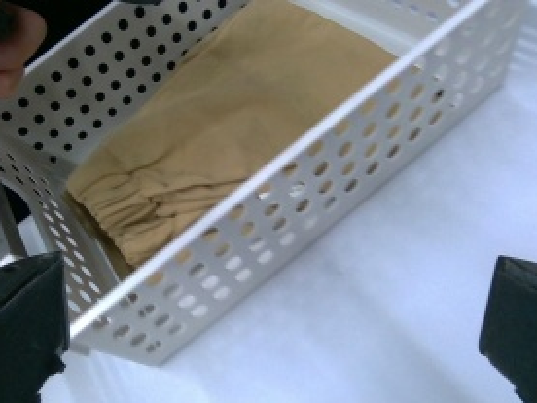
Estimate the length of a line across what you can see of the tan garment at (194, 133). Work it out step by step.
Actual size ≈ 20.9 cm
Edges: (93, 215), (331, 23)
Size in pixels = √((331 - 93)² + (215 - 23)²) = 306 px
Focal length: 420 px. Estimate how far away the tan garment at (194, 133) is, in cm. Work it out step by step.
Depth = focal length · actual size / size in pixels = 420 · 20.9 / 306 = 28.7 cm
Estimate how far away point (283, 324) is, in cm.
22.7
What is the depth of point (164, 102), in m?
0.31
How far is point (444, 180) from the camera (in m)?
0.23
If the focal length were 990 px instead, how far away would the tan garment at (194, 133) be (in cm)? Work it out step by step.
Depth = focal length · actual size / size in pixels = 990 · 20.9 / 306 = 67.6 cm
